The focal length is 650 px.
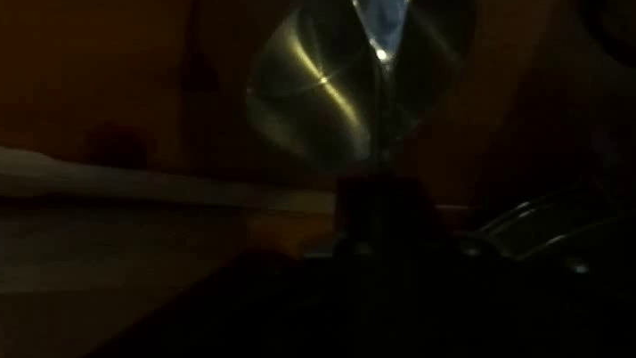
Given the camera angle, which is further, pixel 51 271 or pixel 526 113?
pixel 526 113

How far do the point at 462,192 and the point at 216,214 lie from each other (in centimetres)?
16.2

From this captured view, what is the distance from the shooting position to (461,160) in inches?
14.84

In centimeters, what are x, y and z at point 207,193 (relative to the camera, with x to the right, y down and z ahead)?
(-5.4, 0.7, 31.7)

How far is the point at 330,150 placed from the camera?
0.233m

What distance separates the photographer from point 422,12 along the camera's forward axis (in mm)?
212

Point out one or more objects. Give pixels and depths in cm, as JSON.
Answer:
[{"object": "wooden spoon", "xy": [65, 176], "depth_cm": 26.7}, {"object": "metal cup", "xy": [284, 123], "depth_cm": 22.7}, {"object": "metal spoon", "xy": [387, 12], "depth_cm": 13.6}]

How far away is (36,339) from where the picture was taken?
251 millimetres

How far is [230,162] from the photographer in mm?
312

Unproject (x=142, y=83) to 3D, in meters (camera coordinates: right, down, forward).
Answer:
(-0.068, -0.037, 0.248)

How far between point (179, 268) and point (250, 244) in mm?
42

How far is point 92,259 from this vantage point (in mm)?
280

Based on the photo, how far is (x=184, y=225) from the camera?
0.314m

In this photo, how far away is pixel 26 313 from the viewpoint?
254 millimetres

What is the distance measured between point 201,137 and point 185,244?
55 millimetres

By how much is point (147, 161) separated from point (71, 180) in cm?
3.5

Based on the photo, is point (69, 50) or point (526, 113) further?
point (526, 113)

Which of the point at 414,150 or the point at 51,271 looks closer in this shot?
the point at 51,271
